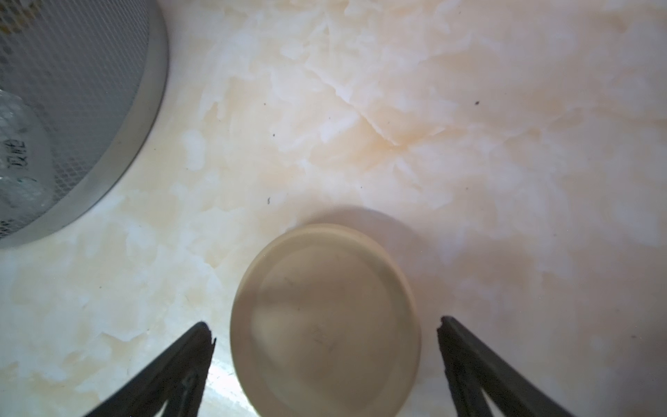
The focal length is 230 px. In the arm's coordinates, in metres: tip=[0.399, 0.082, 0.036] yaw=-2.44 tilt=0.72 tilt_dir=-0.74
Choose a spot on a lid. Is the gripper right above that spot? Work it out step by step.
Lid: at (326, 288)
Where the gripper would land: (328, 329)
Offset right in the picture ≈ -0.001 m
Offset up in the picture ≈ 0.015 m
Picture right, in the arm's axes = (cos(yaw), sin(yaw)) = (cos(-2.44), sin(-2.44)) = (-0.764, -0.645)
Picture up, in the arm's axes = (-sin(yaw), cos(yaw)) = (0.645, -0.764)
Move = offset right * picture right + offset up * picture up = -0.001 * (-0.764, -0.645) + 0.015 * (0.645, -0.764) = (0.010, -0.011) m
New position = tip + move = (0.399, 0.082) + (0.010, -0.011) = (0.409, 0.071) m
Length of the move = sqrt(0.010^2 + (-0.011)^2) = 0.015 m
Lined up (within 0.02 m)? 0.015 < 0.02, so yes
